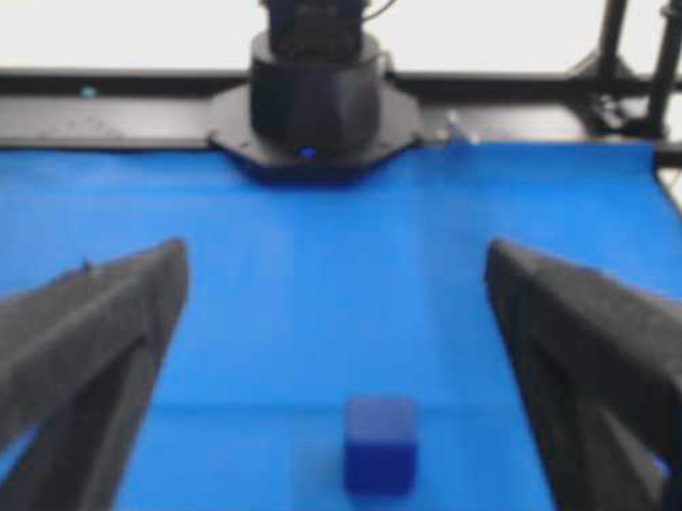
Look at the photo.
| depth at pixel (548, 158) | 78.2 cm |
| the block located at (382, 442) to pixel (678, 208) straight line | 40.9 cm |
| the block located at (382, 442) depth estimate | 46.2 cm |
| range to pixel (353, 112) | 76.7 cm |
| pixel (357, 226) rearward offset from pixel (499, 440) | 19.1 cm |
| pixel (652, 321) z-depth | 11.1 cm |
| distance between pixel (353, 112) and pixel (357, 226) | 11.8 cm |
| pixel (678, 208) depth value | 73.9 cm |
